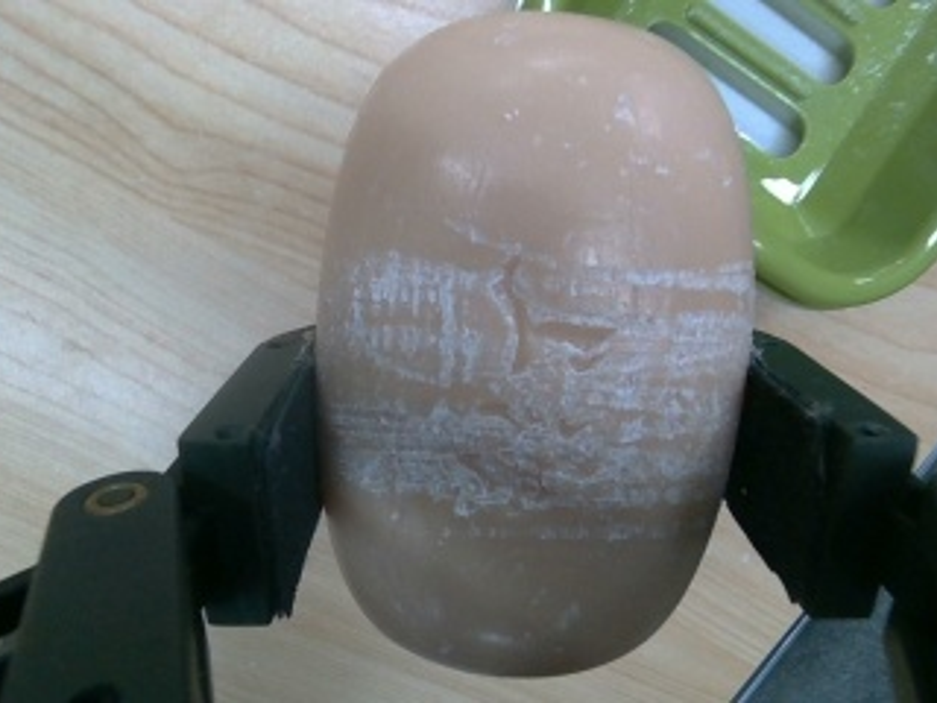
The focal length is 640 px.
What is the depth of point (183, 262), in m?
0.15
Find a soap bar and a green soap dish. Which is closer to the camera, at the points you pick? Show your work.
Soap bar: at (537, 338), depth ≈ 7.0 cm
Green soap dish: at (888, 162), depth ≈ 13.7 cm
Depths: 7.0 < 13.7
Closer: soap bar
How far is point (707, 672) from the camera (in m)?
0.19
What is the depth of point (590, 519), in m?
0.07
